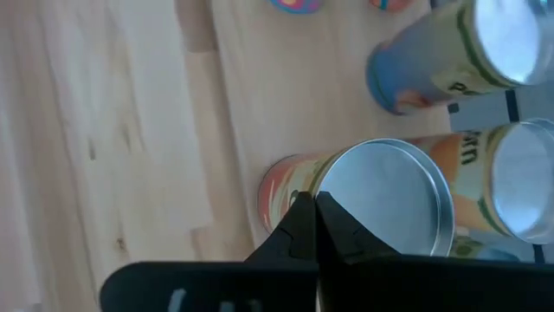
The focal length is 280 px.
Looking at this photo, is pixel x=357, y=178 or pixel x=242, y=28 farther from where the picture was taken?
Pixel x=242, y=28
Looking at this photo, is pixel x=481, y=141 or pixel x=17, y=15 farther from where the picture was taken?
Pixel x=17, y=15
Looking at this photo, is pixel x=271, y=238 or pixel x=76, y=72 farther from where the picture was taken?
Pixel x=76, y=72
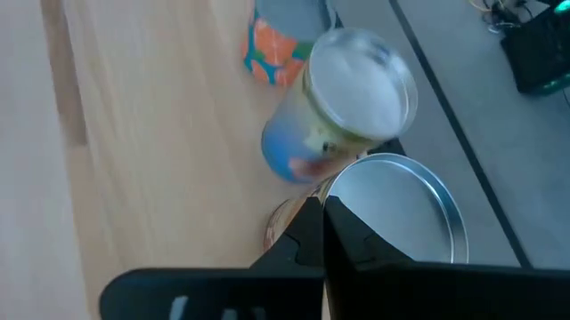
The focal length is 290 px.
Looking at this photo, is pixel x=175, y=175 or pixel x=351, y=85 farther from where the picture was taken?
Pixel x=175, y=175
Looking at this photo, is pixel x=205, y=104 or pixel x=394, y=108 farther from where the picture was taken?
Pixel x=205, y=104
